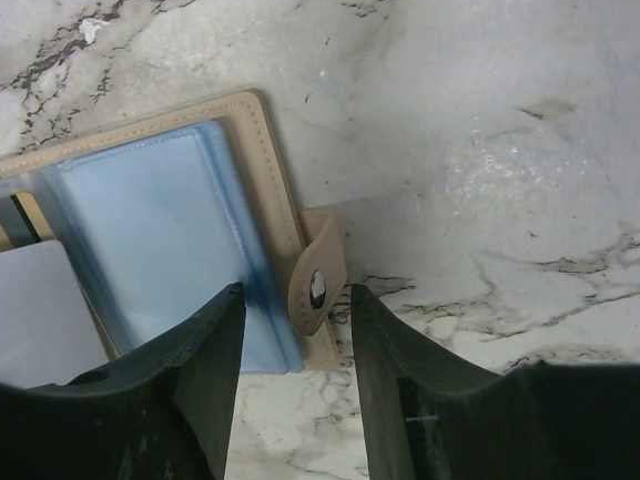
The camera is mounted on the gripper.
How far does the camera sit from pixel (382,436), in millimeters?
81
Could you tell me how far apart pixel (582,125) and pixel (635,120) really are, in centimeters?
1.3
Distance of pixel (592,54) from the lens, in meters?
0.115
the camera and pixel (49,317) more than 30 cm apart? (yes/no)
No.
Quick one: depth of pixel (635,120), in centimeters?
12.0
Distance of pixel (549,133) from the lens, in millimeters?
124
